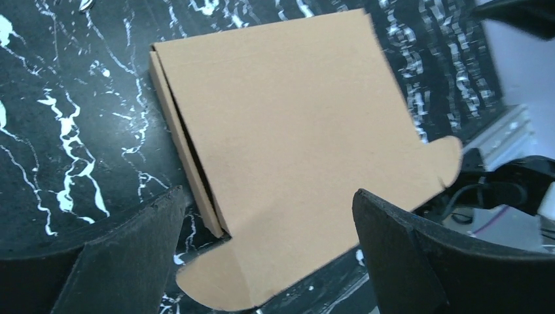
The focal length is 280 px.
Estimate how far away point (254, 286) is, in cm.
23.4
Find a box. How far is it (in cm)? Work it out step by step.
Position in the image: (288, 118)
Edge pixels: (287, 21), (327, 262)
Size in the image = sqrt((327 - 287)**2 + (262 - 21)**2) = 244 px
Physical size ~ 24.8 cm
Distance = focal length * physical size / size in the image = 280 * 24.8 / 244 = 28.5 cm
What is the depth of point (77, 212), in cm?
27.1
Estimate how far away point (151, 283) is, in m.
0.107
